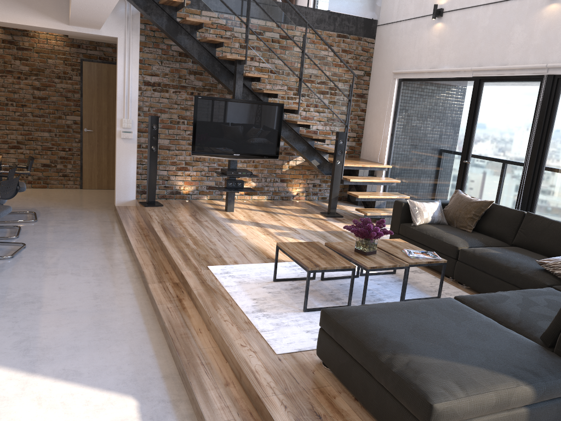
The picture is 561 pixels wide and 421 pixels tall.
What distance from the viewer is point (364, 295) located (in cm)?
375

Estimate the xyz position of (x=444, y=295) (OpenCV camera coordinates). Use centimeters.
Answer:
(143, 68, 424)

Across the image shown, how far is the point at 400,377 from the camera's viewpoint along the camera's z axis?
7.26 feet

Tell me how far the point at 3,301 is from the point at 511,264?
4.15 meters

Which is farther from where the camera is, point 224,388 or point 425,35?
point 425,35

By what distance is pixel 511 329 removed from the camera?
9.41ft

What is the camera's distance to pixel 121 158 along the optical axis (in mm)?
6735

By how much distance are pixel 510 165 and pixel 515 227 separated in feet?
3.48

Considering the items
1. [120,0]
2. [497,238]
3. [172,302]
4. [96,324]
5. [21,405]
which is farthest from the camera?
[120,0]

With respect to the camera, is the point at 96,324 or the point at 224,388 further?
the point at 96,324

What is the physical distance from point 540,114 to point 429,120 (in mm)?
1785

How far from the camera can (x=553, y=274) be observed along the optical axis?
3882 millimetres

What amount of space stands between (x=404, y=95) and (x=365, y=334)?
551 cm

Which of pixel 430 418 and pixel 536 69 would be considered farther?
pixel 536 69

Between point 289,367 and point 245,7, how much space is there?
184 inches

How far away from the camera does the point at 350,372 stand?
258 centimetres

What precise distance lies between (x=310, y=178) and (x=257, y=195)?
96cm

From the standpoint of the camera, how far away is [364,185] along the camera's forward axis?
7226mm

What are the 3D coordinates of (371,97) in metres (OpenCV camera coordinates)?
(1.49, -1.97, 7.94)

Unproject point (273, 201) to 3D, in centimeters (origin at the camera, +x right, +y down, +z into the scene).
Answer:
(-11, -26, 771)

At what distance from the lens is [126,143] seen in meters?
6.71

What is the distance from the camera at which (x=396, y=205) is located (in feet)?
17.7

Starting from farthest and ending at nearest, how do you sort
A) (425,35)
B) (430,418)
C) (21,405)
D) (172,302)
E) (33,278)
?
(425,35), (33,278), (172,302), (21,405), (430,418)
